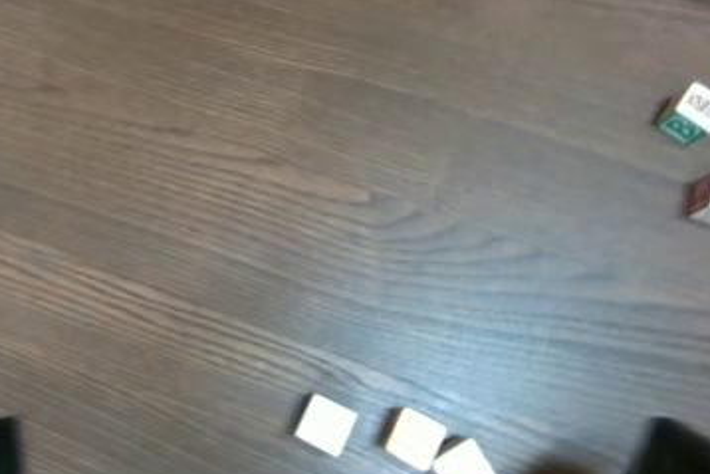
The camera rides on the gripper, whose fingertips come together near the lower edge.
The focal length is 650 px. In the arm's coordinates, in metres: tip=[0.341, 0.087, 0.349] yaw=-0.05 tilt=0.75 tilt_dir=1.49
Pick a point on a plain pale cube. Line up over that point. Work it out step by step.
Plain pale cube: at (326, 425)
Where the gripper would land: (283, 429)
Offset right in the image: about 0.027 m
Offset up in the image: about 0.003 m
Image right, in the arm's axes = (cos(yaw), sin(yaw)) = (cos(-0.05), sin(-0.05)) = (0.999, -0.050)
Image up, in the arm's axes = (-sin(yaw), cos(yaw)) = (0.050, 0.999)
Move = offset right * image right + offset up * image up = 0.027 * (0.999, -0.050) + 0.003 * (0.050, 0.999) = (0.027, 0.002) m
Goal = tip + move = (0.341, 0.087) + (0.027, 0.002) = (0.368, 0.089) m
Length of the move = sqrt(0.027^2 + 0.002^2) = 0.027 m
Lined up before the move (within 0.02 m)? 0.027 >= 0.02, so no
